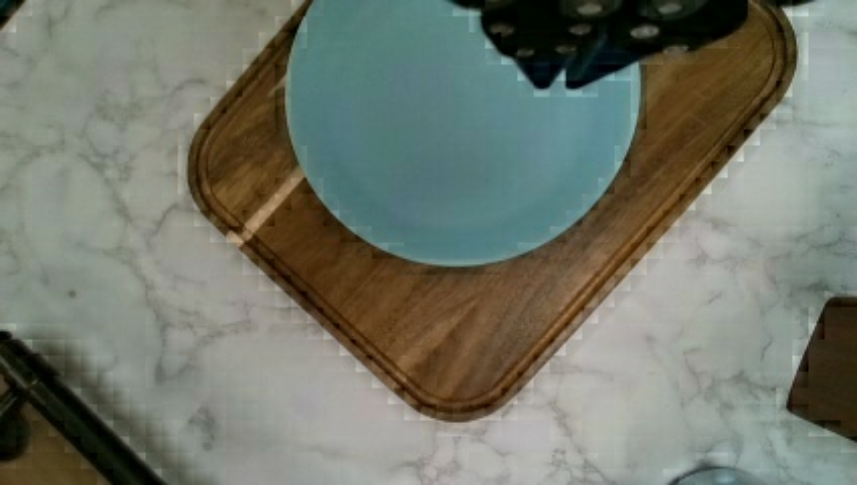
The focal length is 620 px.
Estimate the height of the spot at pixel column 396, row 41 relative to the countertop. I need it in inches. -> 0.8 inches
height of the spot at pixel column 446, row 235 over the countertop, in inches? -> 1.0 inches
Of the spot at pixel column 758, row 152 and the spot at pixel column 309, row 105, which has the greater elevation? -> the spot at pixel column 309, row 105
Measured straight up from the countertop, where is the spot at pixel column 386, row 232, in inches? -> 1.1 inches
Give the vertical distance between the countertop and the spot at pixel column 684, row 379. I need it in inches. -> 0.0 inches
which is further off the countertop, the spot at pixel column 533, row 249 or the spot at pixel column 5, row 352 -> the spot at pixel column 5, row 352
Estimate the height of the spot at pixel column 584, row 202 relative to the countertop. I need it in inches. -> 1.3 inches
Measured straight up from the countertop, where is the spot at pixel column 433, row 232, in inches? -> 0.9 inches
